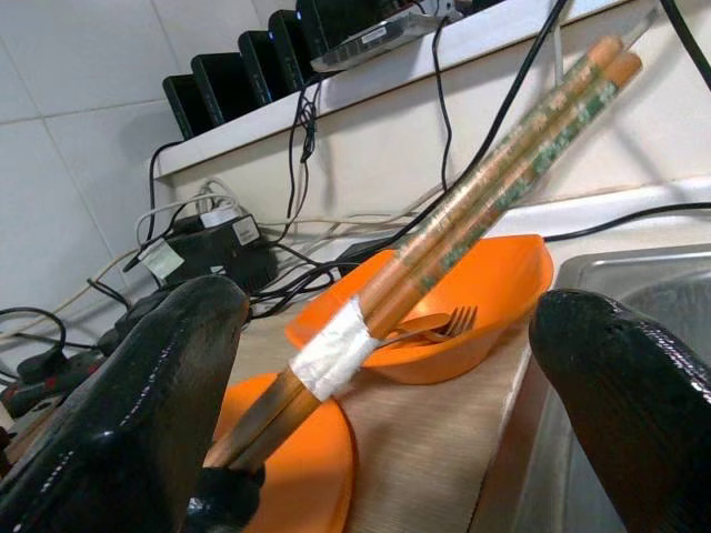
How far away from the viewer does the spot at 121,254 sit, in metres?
0.664 m.
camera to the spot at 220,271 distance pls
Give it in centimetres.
60.5 cm.
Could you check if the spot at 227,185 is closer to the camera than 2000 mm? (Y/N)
Y.
